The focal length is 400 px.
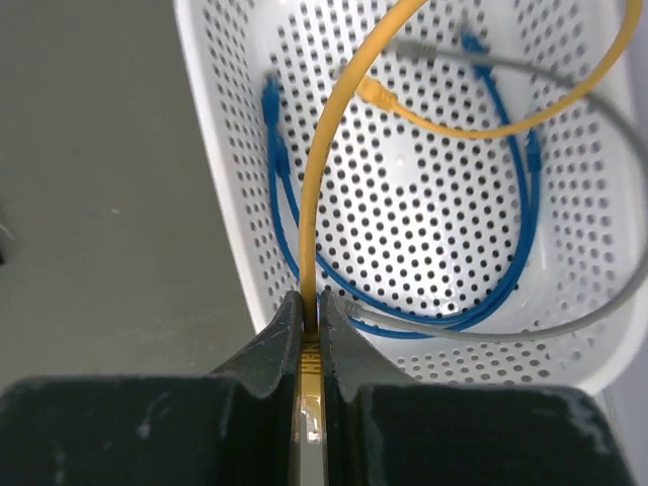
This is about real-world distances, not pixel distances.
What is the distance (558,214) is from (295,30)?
24.6 centimetres

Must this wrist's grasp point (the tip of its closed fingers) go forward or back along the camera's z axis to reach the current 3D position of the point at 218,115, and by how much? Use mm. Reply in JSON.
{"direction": "forward", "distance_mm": 101}

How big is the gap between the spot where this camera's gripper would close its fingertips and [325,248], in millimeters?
185

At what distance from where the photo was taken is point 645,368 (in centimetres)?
28.3

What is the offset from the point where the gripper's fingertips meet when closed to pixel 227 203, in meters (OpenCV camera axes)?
(-0.057, -0.047, 0.099)

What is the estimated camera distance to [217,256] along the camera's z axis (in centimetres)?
34.5

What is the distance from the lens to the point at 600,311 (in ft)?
0.84

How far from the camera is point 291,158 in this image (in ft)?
1.06

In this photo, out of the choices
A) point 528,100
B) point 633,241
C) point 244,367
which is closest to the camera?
point 244,367

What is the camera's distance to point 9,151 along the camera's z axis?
0.35m

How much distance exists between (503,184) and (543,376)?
0.471 ft

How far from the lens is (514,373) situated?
0.28m

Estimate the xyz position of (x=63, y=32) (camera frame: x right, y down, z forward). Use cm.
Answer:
(-22.2, -18.1, 33.3)

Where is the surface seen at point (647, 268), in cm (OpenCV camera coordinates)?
(18.9, 1.3, 22.9)

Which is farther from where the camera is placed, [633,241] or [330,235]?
[330,235]

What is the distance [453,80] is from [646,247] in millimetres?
173

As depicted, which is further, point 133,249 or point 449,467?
point 133,249

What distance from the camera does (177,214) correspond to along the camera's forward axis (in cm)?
34.3

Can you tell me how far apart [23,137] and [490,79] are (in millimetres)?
397

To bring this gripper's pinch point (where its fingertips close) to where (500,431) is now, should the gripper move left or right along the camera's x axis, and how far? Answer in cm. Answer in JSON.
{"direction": "right", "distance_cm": 1.8}

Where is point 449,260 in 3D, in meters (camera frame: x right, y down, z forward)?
(0.102, 0.012, 0.323)

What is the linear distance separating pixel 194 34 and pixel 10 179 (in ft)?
0.81

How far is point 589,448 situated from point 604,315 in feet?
0.90

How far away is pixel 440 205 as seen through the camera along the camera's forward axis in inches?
12.52

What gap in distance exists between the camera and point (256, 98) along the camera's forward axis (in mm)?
311

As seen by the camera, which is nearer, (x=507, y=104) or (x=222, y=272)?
(x=507, y=104)

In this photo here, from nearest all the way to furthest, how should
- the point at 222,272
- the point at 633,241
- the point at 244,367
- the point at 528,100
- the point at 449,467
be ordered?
the point at 449,467 → the point at 244,367 → the point at 633,241 → the point at 528,100 → the point at 222,272
